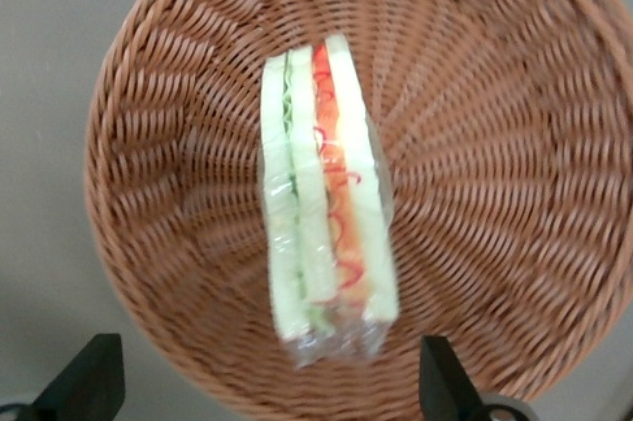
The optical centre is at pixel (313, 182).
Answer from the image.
[request] Determine where the sandwich lies with respect to the gripper's fingertips, reporting x, y, z in inches with camera axes x right, y up, z backward.
[reply] (0.7, 1.8, -1.8)
